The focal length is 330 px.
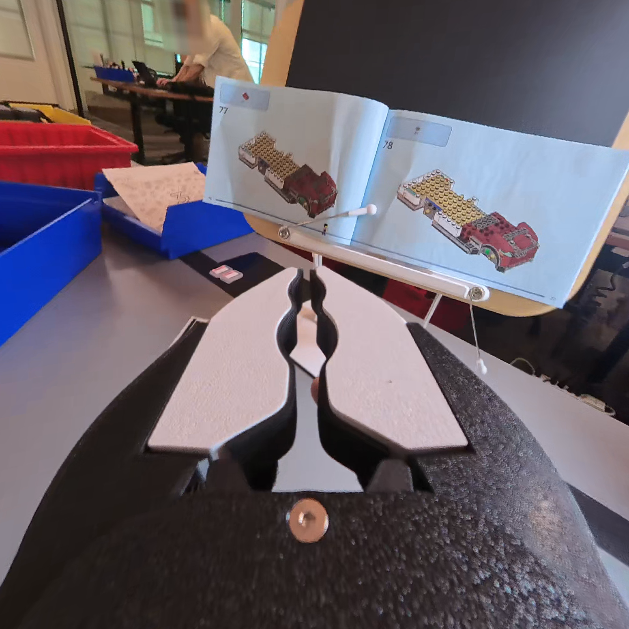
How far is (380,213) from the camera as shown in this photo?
11.88 inches

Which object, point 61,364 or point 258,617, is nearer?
point 258,617

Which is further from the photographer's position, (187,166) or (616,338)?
(616,338)

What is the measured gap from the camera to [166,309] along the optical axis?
45.7 centimetres

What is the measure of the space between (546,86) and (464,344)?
13.30 inches

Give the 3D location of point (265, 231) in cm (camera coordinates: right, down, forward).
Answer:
(-5.6, -9.5, 36.0)

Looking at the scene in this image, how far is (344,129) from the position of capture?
286 mm

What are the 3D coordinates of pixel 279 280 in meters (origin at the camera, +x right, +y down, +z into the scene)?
(-0.013, -0.013, 0.116)

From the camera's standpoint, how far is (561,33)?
0.232 metres

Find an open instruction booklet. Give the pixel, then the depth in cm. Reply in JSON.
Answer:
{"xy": [404, 189], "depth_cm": 29.0}

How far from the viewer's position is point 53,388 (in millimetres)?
330

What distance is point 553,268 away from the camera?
27.3 cm

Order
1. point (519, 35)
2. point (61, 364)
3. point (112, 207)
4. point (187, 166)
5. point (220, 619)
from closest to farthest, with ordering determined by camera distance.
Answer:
point (220, 619) → point (519, 35) → point (61, 364) → point (112, 207) → point (187, 166)

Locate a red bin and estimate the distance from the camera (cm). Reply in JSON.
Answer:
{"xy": [24, 151], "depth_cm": 55.3}

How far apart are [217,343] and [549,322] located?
242.0 centimetres

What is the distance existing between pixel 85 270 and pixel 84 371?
0.230m

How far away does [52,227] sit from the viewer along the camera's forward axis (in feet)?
1.304

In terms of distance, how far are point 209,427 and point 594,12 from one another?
0.362 m

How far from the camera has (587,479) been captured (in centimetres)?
34.4
